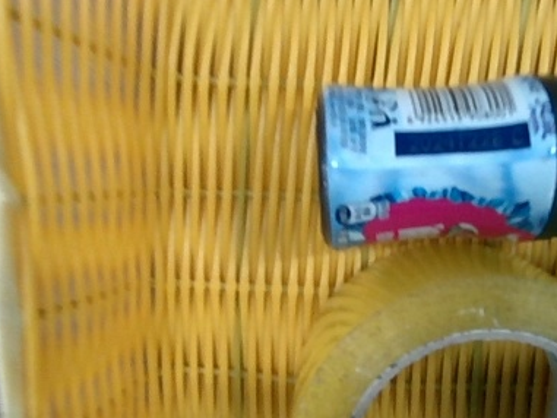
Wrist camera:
Could you estimate how far the surface at 5,180 is from the camera? Tell me briefly.
=> 6.0 inches or so.
Estimate depth: the surface at 274,314. Tell me briefly.
=> 8.0 inches, roughly.
From the camera's viewpoint, is the surface at 259,117 closer in than the blue-labelled dark bottle at pixel 471,160? (yes/no)
Not visible? Then just say 'NOT_FOUND'.
=> no
